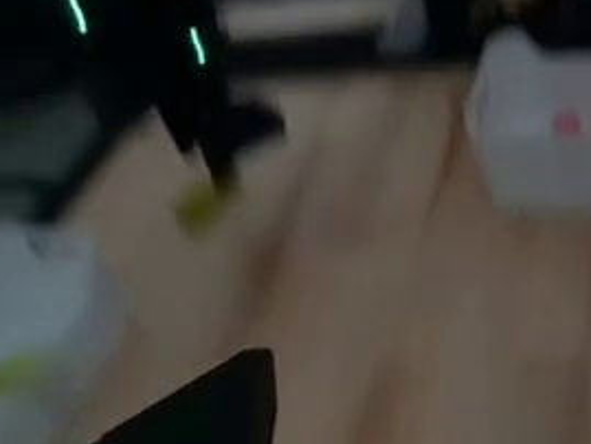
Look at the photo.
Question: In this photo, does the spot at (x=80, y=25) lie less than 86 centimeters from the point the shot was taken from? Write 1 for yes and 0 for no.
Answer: 1

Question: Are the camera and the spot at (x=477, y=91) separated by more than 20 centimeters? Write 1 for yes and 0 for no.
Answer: 1

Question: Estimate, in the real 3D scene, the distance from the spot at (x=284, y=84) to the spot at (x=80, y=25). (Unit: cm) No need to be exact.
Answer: 36 centimeters

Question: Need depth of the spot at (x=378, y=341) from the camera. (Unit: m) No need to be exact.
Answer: 0.51 meters

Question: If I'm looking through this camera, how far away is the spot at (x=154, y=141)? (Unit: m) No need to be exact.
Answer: 0.83 meters

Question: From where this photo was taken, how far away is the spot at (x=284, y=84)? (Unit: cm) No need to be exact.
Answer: 83 centimeters

